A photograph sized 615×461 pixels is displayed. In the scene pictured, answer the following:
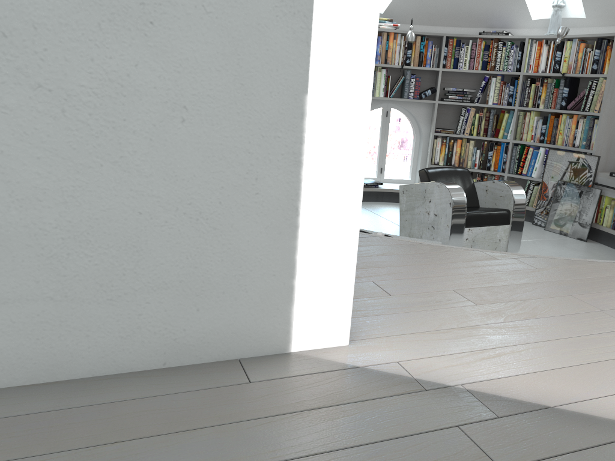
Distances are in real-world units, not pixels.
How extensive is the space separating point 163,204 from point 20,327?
1.25 ft

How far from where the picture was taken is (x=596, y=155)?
5.45 metres

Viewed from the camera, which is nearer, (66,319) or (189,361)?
(66,319)

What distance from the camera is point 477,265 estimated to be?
2.13 metres

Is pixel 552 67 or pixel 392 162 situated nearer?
pixel 552 67

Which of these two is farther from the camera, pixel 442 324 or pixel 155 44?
pixel 442 324

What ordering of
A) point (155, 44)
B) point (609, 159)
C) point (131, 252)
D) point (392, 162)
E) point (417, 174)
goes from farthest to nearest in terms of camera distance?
point (392, 162) > point (417, 174) > point (609, 159) > point (131, 252) > point (155, 44)

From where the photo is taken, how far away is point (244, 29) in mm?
1104

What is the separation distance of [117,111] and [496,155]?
5.88 meters

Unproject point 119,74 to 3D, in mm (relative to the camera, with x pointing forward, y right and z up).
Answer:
(1040, -367, 274)

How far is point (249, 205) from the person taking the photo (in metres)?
1.20

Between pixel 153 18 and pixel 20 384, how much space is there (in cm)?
80

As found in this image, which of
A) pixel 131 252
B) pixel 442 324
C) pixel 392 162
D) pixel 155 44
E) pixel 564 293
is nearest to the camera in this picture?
pixel 155 44

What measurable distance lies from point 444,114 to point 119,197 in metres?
6.11

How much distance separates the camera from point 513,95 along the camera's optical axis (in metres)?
6.13

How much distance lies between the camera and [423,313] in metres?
1.63

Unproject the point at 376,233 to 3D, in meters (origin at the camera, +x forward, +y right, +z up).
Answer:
(3.01, 0.39, -0.11)

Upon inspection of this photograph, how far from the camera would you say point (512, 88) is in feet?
20.0

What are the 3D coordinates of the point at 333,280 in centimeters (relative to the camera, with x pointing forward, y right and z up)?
(133, 6, -16)

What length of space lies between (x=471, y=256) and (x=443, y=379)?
1075 millimetres

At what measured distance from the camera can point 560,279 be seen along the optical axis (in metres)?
2.03

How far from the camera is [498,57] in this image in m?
6.10

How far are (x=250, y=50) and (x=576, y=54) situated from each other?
5.52 meters
